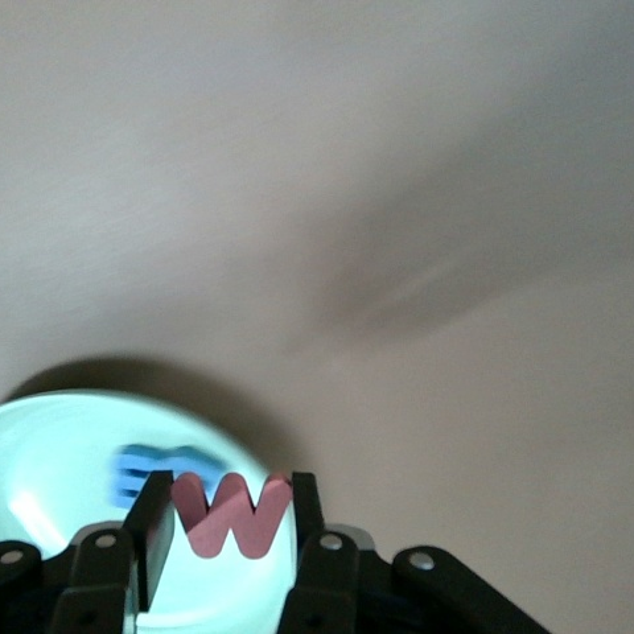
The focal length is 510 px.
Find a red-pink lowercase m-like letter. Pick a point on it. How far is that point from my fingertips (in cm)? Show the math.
Where the fingertips would meet: pixel (230, 516), depth ≈ 16.4 cm
Red-pink lowercase m-like letter: pixel (254, 525), depth ≈ 15.0 cm
Forward = object depth - fingertip depth = 15.0 - 16.4 = -1.4 cm
Right of the fingertips ≈ 0.8 cm
Down from the fingertips ≈ -0.3 cm
Total distance = sqrt(forward^2 + right^2 + down^2) = sqrt((-1.4)^2 + 0.8^2 + (-0.3)^2) = 1.6 cm
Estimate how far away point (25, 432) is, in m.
0.27
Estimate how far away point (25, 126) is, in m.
0.21
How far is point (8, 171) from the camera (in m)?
0.22
